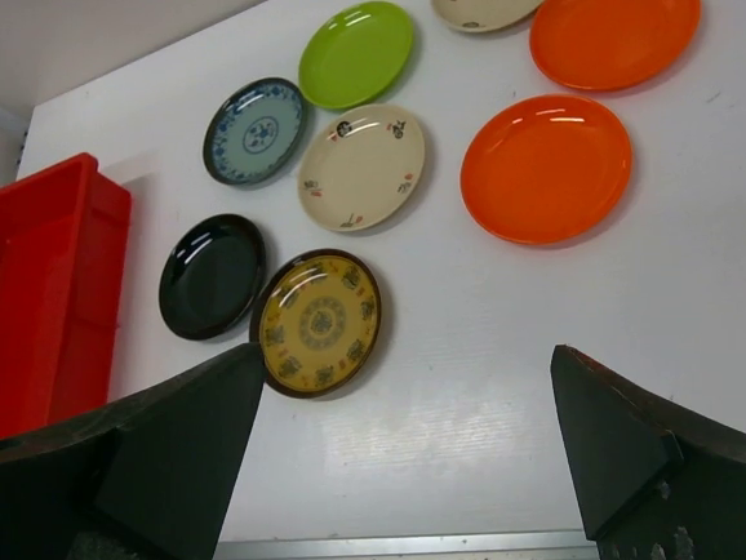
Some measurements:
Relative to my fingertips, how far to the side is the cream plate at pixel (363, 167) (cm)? 6.3cm left
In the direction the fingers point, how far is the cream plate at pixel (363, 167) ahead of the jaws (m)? 0.376m
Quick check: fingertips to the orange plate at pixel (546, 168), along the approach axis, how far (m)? 0.306m
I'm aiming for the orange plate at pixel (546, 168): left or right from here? right
